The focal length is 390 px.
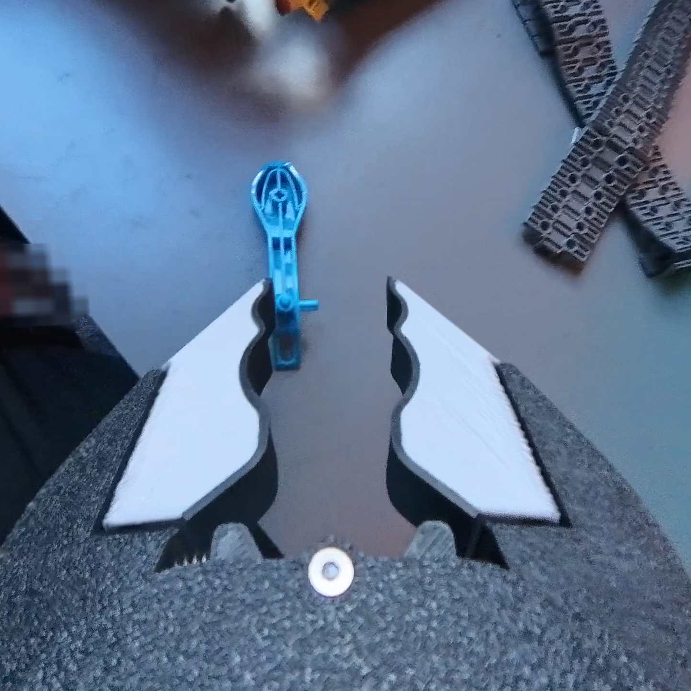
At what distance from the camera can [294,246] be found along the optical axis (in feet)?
0.56

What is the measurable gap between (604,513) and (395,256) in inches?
5.64

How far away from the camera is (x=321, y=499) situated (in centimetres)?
16.2

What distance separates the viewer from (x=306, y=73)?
200 millimetres

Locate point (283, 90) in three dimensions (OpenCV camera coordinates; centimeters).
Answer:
(-3.4, -13.6, 19.6)

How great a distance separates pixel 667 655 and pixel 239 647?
0.171 ft

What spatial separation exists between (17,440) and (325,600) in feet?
0.82

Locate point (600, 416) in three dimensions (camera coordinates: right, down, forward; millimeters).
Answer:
(121, 33, 192)

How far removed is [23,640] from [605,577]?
0.08 metres

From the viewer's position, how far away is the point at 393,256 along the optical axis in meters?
0.19

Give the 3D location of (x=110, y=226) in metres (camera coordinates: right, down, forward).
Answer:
(-0.106, -0.054, 0.167)

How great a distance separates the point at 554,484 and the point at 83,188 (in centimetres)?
20.7

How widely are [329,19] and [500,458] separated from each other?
251 mm

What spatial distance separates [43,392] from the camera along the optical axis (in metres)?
0.25

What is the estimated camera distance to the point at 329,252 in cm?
18.3

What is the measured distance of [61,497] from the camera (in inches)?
2.54

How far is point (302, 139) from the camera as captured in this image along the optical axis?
0.19m

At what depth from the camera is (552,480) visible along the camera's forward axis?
0.07m
